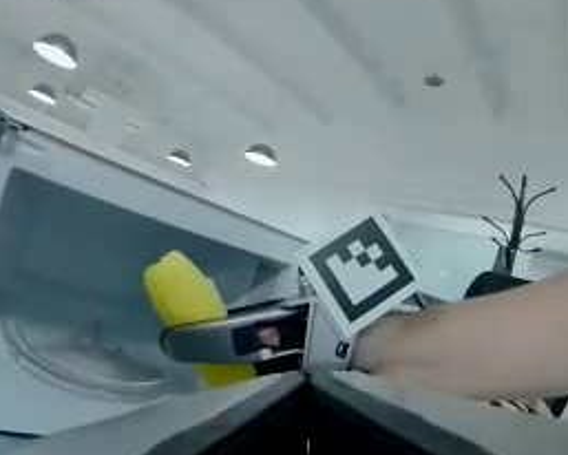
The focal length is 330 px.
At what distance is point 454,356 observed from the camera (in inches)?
8.78

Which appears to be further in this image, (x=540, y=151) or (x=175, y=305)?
(x=540, y=151)

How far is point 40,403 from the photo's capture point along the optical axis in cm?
24.3

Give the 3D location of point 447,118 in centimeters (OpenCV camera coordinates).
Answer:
(234.8, -157.0, 433.5)

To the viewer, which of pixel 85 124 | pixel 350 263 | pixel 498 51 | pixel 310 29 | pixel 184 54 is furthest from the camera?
pixel 85 124

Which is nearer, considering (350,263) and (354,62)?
(350,263)

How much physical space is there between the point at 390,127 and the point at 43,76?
6306mm

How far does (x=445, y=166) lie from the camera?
13.799ft

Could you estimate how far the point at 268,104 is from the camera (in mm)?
5549

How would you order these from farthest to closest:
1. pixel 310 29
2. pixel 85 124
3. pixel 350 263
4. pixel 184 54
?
pixel 85 124, pixel 184 54, pixel 310 29, pixel 350 263

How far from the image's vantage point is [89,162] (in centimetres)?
22.5

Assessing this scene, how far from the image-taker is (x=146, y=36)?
432.1 centimetres

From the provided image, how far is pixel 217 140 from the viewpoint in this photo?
6943 millimetres

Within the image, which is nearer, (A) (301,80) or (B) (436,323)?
(B) (436,323)

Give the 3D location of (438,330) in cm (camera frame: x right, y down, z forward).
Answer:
(11.7, 7.9, 23.4)

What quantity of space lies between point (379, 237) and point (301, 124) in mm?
6055

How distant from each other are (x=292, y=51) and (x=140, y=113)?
3573 mm

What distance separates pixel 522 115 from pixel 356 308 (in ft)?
15.303

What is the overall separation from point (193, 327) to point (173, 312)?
32 millimetres

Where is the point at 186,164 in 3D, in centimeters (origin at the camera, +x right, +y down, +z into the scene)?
(-209.2, -134.1, 695.4)

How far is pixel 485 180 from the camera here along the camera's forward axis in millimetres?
3808

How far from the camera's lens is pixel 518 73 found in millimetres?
2929

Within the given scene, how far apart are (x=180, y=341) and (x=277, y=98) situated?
551.8cm
